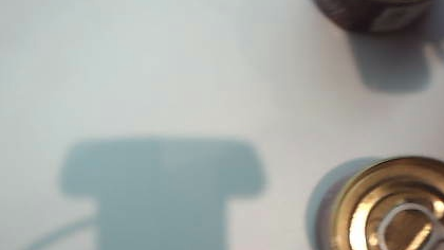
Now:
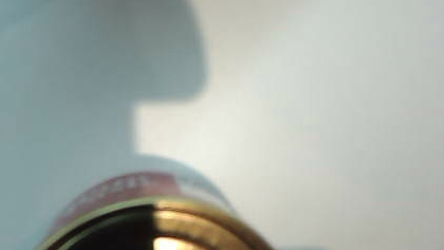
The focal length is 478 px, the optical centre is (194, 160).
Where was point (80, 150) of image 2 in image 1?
[347, 145]
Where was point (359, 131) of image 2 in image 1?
out of view
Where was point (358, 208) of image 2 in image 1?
out of view
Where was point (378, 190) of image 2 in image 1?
out of view
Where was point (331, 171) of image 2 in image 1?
out of view
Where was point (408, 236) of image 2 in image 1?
out of view
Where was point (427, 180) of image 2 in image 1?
out of view
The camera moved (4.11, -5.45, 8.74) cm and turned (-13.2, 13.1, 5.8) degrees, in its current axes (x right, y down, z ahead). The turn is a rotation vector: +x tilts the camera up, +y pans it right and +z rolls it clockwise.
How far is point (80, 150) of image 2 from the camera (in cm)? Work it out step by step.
Match in image 1: (347, 145)
Lens distortion: small
With the camera's turn undone = (347, 145) rotated by (13.2, -13.1, -5.8) degrees = (228, 25)
Shift in x = 228 - 80 = 148 px
Pixels from centre = 228 - 194 = 34 px
Depth = (focal length × move right - pixels from centre × move ahead) / shift = (478 × 4.11 - 34 × 8.74) / 148 = (1964.58 - 297.16) / 148 = 1667.42 / 148 = 11.3 cm
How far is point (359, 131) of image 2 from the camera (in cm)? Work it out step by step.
Match in image 1: out of view, so can't triangulate
Estimated depth ≈ 12.4 cm
